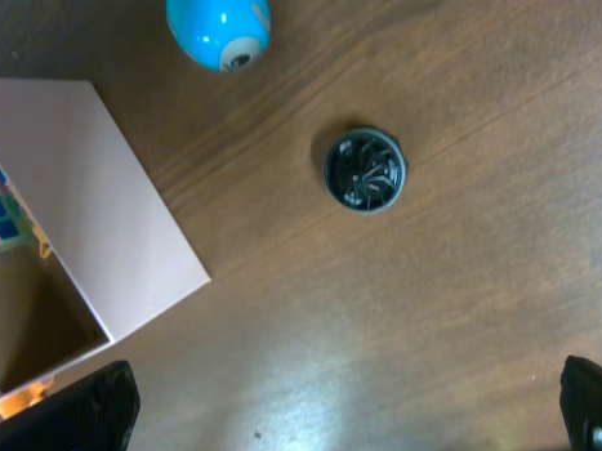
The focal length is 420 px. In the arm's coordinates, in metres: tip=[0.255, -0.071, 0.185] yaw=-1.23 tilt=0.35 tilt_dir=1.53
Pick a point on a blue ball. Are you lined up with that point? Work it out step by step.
Blue ball: at (219, 27)
Spot straight below the gripper: (435, 199)
Error right in the picture ≈ -0.119 m
Error up in the picture ≈ 0.099 m
Picture right, in the arm's axes = (cos(yaw), sin(yaw)) = (cos(-1.23), sin(-1.23)) = (0.334, -0.942)
Picture up, in the arm's axes = (-sin(yaw), cos(yaw)) = (0.942, 0.334)
Move = error right · picture right + error up · picture up = -0.119 · (0.334, -0.942) + 0.099 · (0.942, 0.334) = (0.054, 0.145) m
New position = tip + move = (0.255, -0.071) + (0.054, 0.145) = (0.309, 0.074) m
Length of the move = √(0.054² + 0.145²) = 0.155 m
Lined up (within 0.02 m)? 0.155 ≥ 0.02, so no
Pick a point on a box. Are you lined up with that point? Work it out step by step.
Box: at (27, 311)
Spot straight below the gripper: (435, 199)
Error right in the picture ≈ -0.363 m
Error up in the picture ≈ -0.130 m
Picture right, in the arm's axes = (cos(yaw), sin(yaw)) = (cos(-1.23), sin(-1.23)) = (0.334, -0.942)
Picture up, in the arm's axes = (-sin(yaw), cos(yaw)) = (0.942, 0.334)
Move = error right · picture right + error up · picture up = -0.363 · (0.334, -0.942) + (-0.130) · (0.942, 0.334) = (-0.244, 0.299) m
New position = tip + move = (0.255, -0.071) + (-0.244, 0.299) = (0.011, 0.228) m
Length of the move = √((-0.244)² + 0.299²) = 0.386 m
Lined up (within 0.02 m)? 0.386 ≥ 0.02, so no
